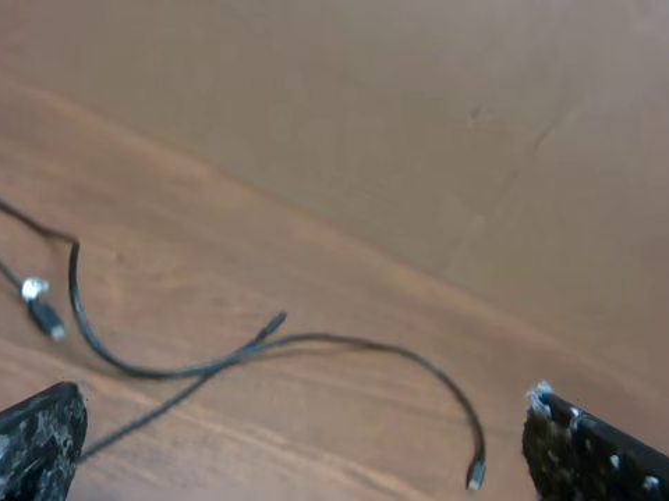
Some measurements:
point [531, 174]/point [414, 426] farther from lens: point [531, 174]
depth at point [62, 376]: 10 inches
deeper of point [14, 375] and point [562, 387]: point [562, 387]
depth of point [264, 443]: 12 inches
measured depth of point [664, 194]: 26 inches
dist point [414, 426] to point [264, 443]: 6 inches
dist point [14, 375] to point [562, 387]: 25 inches
